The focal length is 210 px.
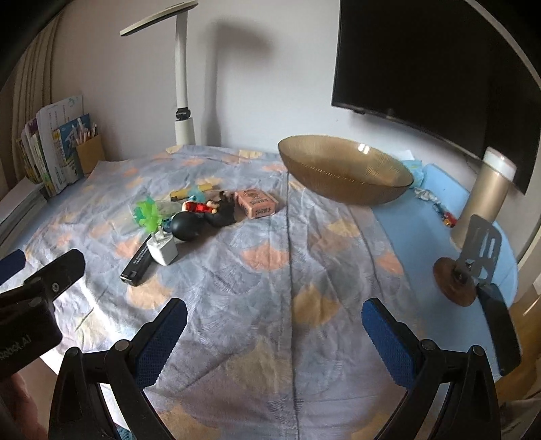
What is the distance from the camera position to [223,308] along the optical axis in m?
0.189

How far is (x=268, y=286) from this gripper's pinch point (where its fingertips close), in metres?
0.086

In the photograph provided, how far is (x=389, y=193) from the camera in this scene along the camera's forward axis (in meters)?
0.276

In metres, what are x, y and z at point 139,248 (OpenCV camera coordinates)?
(-0.170, 0.011, 0.228)

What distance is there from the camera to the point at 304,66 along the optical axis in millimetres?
367

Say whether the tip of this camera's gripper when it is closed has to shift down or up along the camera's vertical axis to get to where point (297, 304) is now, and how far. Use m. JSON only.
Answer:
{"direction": "down", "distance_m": 0.027}

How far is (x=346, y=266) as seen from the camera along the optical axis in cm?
23.8

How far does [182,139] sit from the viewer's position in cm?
42.6

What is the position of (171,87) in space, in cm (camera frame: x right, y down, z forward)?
(-27.1, -40.9, 40.1)

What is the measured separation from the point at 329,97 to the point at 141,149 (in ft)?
1.858

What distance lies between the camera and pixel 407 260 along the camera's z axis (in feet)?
0.820

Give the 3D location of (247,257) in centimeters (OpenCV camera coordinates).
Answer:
(-3.0, 2.0, 24.4)

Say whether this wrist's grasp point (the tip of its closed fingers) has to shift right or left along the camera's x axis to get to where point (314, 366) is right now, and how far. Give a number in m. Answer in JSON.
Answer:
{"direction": "right", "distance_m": 0.034}

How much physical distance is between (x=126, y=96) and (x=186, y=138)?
296 mm

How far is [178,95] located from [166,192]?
24.0cm

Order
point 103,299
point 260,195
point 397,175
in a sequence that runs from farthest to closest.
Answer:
point 397,175 → point 260,195 → point 103,299

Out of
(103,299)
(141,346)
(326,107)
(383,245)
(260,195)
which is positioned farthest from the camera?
(326,107)

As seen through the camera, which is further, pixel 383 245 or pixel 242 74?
pixel 242 74

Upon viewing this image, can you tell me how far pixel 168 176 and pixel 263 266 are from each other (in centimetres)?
30.0

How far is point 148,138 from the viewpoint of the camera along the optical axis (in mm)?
495

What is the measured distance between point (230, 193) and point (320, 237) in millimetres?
170

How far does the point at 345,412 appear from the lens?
11.6cm

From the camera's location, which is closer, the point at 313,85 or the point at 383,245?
the point at 383,245

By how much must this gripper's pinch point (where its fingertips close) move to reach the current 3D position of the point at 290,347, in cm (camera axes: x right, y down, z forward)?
(1.4, 5.6, 3.4)

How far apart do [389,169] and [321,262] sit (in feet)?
1.058

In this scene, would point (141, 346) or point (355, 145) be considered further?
point (355, 145)

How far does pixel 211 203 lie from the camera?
265mm
